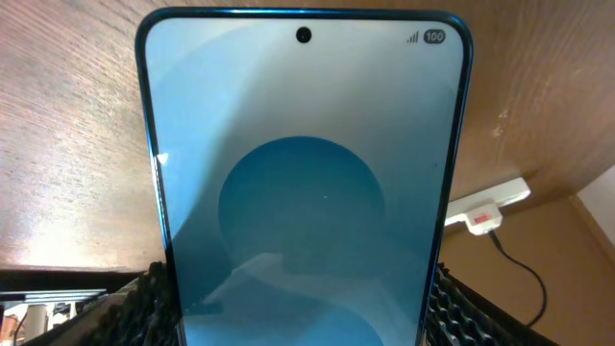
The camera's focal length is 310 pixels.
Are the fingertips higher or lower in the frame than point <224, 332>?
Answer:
higher
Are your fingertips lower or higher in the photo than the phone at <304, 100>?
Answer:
lower
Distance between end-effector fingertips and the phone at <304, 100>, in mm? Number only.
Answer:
56
